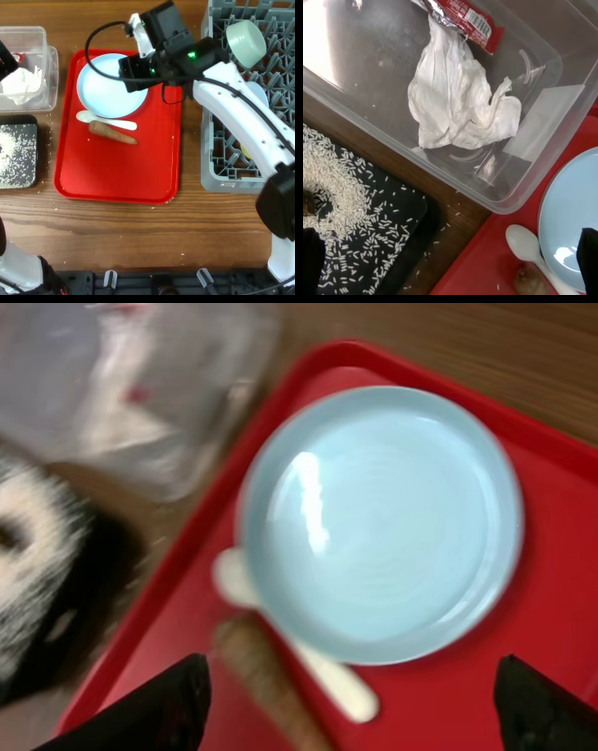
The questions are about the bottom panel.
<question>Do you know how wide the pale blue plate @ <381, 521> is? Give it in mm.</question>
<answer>187 mm</answer>
